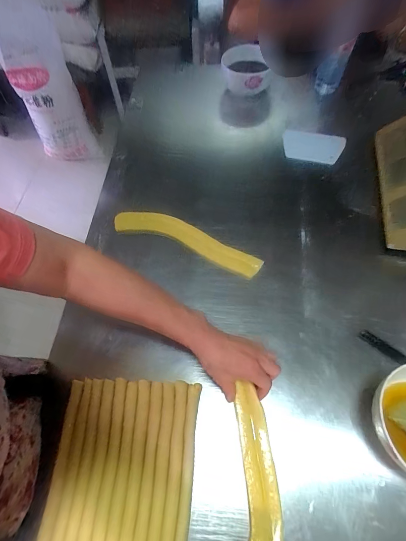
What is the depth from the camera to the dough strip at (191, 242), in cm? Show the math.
Edges: (117, 214), (262, 266)
Physical size across the line of sight ≈ 32.3 cm
Size in the image = √((262 − 117)² + (266 − 214)²) = 154 px
Focal length ≈ 290 px
Depth = focal length × physical size / size in the image = 290 × 32.3 / 154 = 60.8 cm
